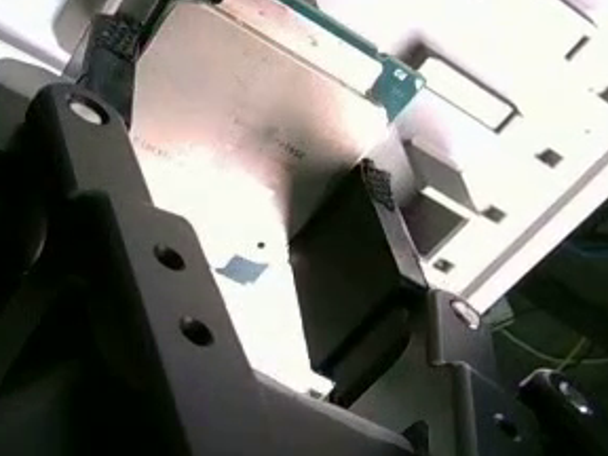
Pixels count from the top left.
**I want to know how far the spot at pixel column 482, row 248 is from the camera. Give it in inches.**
18.7

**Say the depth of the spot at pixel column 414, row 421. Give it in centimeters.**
11.1

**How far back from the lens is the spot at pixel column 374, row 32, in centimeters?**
38.7

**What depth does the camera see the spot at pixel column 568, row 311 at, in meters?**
1.591

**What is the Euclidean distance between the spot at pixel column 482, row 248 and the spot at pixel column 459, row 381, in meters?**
0.373

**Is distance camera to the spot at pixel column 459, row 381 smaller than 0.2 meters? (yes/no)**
yes

